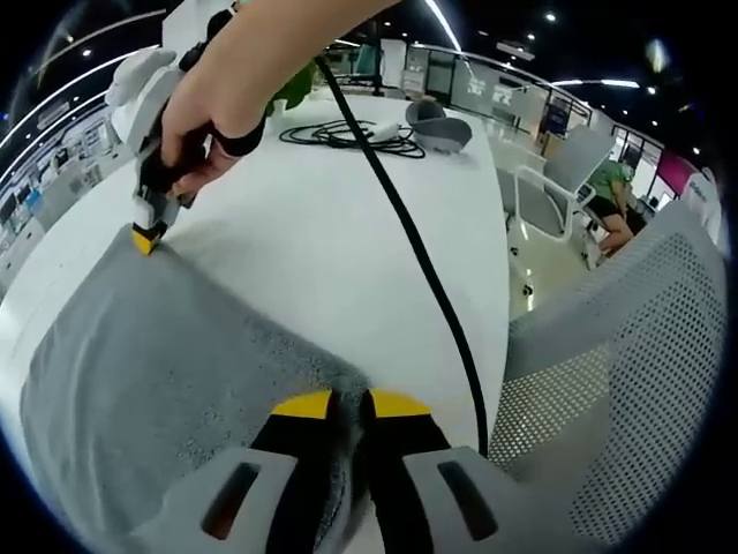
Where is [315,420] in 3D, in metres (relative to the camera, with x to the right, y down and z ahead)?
(-0.017, 0.052, 0.080)

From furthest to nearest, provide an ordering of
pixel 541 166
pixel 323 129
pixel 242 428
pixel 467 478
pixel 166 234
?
pixel 541 166 > pixel 323 129 > pixel 166 234 > pixel 242 428 > pixel 467 478

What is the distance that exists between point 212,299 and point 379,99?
4.513 ft

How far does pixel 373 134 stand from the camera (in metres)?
0.403

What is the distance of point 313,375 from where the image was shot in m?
0.134

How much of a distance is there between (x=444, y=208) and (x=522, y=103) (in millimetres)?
5842

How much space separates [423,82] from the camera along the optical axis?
13.211 ft

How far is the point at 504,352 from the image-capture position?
14.9cm

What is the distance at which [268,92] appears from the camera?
0.086m

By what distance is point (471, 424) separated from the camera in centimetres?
11.6

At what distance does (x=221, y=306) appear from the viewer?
16.0cm

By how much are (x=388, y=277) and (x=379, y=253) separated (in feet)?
0.092

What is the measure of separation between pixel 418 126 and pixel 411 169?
0.145m

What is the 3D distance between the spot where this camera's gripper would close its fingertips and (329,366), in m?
0.022

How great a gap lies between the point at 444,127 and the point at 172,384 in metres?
0.514

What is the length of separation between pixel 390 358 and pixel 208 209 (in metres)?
0.270

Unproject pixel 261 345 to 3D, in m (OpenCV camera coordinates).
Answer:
(-0.064, 0.040, 0.144)

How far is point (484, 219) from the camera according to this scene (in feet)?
0.861

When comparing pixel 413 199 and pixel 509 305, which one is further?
pixel 413 199

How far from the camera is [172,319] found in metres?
0.148

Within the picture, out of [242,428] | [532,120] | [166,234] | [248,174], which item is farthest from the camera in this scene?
[532,120]

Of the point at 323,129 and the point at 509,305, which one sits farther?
the point at 323,129

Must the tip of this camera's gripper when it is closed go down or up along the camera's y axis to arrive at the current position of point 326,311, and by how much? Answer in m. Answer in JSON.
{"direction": "up", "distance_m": 0.031}

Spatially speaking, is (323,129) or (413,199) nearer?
(413,199)

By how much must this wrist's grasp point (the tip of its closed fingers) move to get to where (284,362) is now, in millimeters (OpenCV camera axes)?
(-44, -2, 13)

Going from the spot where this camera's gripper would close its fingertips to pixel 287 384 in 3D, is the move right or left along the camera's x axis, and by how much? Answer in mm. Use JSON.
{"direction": "left", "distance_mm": 40}

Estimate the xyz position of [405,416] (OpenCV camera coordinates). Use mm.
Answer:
(16, 50, 81)
